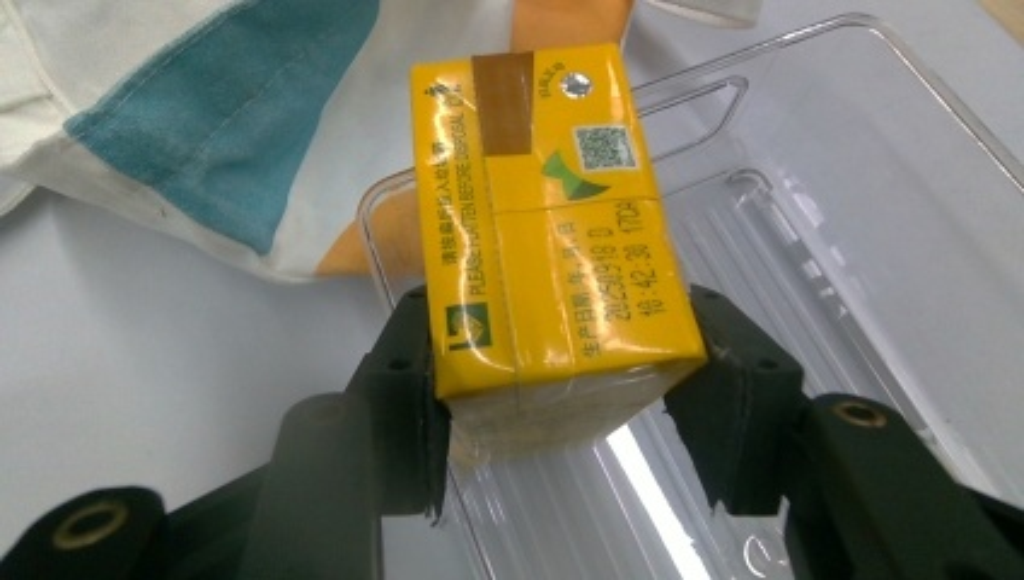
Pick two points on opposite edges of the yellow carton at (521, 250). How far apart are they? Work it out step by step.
Actual span ~ 3.8 cm
Edge pixels: (429, 264), (666, 230)
Apparent span = sqrt((666 - 429)**2 + (264 - 230)**2) = 239 px
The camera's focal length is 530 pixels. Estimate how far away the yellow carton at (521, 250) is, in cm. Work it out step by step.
Depth = focal length * actual span / apparent span = 530 * 3.8 / 239 = 8.4 cm
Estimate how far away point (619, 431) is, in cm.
18.5
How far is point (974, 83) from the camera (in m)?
0.236
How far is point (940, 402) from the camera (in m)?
0.190
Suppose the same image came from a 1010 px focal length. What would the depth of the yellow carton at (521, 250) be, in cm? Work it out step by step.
Depth = focal length * actual span / apparent span = 1010 * 3.8 / 239 = 16.1 cm
